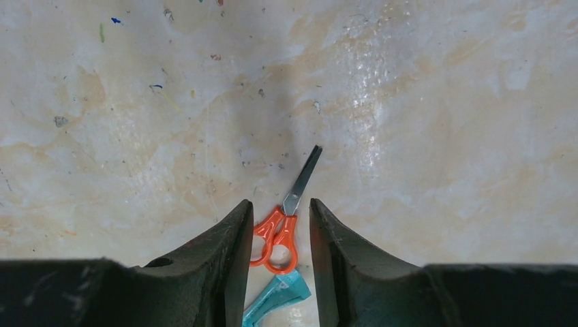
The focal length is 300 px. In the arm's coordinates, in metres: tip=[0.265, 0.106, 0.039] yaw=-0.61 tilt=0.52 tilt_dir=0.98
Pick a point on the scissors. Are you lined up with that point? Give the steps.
Scissors: at (283, 214)
Going straight down, the gripper lands at: (282, 184)
Error right in the image: about 0.000 m
Error up in the image: about -0.019 m
Image right, in the arm's axes = (cos(yaw), sin(yaw)) = (cos(-0.61), sin(-0.61)) = (0.820, -0.573)
Image up, in the arm's axes = (-sin(yaw), cos(yaw)) = (0.573, 0.820)
Move = error right * image right + error up * image up = 0.000 * (0.820, -0.573) + (-0.019) * (0.573, 0.820) = (-0.011, -0.016) m
Goal = tip + move = (0.265, 0.106) + (-0.011, -0.016) = (0.254, 0.090) m
Length of the move = sqrt((-0.011)^2 + (-0.016)^2) = 0.019 m
Lined up (within 0.02 m)? 0.019 < 0.02, so yes
